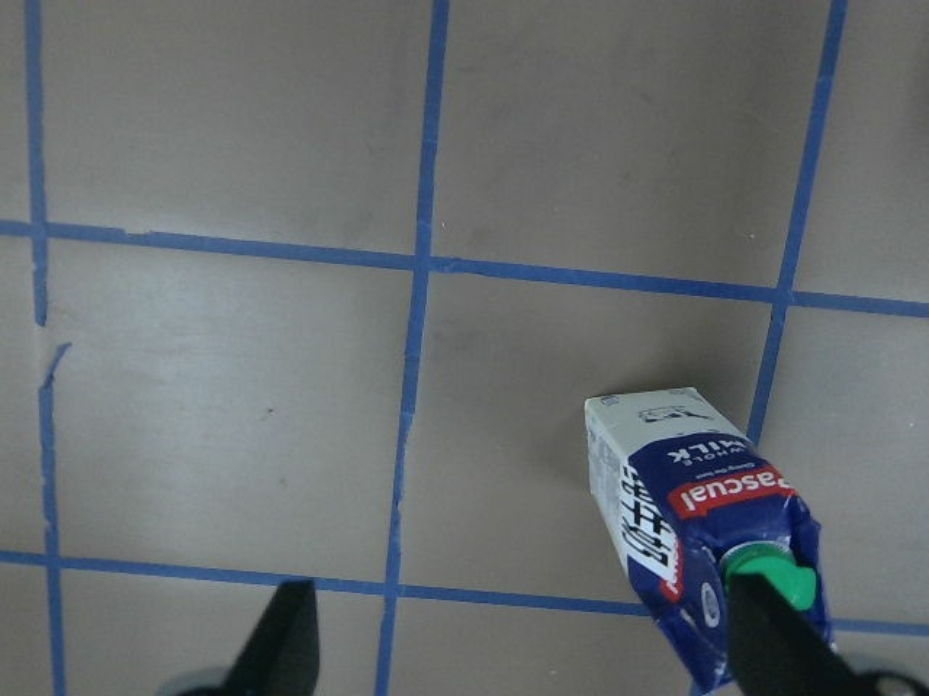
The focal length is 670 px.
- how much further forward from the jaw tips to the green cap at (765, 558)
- 11.2 cm.
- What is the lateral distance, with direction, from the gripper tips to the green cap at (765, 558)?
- 10.9 cm to the right.
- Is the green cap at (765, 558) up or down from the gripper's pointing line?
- Down.
